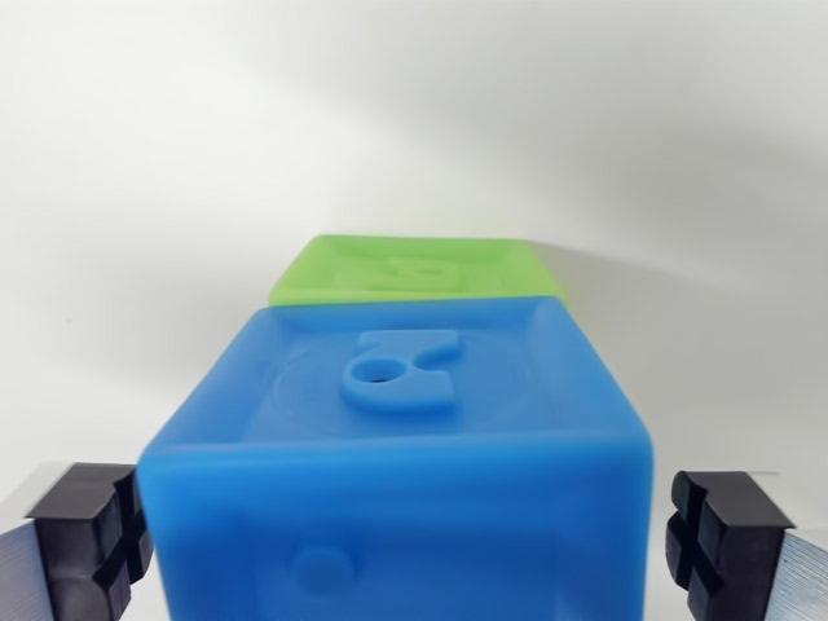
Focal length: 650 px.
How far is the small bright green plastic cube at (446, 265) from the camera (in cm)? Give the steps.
Physical size: about 5.8 cm
Edge pixels: (286, 270), (540, 263)
Size in pixels = sqrt((540 - 286)^2 + (270 - 263)^2) = 254 px
Distance from the camera = focal length * physical size / size in pixels = 650 * 5.8 / 254 = 14.8 cm
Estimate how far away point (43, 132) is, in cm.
16.2
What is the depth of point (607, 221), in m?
0.166
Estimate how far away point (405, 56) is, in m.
0.155
